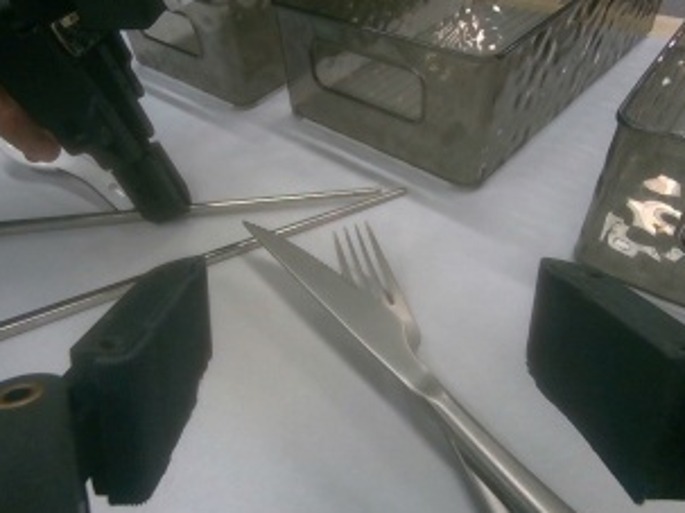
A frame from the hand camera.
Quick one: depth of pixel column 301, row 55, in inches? 11.9 in.
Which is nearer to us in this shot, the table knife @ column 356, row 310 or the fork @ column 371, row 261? The closer one is the table knife.
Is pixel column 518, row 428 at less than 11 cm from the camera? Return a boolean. False
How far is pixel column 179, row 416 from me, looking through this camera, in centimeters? It's roughly 8.3 cm from the lens.
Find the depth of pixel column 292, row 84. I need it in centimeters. The camera is 32.5 cm from pixel column 292, row 84.
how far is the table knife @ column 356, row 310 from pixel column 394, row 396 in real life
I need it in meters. Close to 0.038 m.
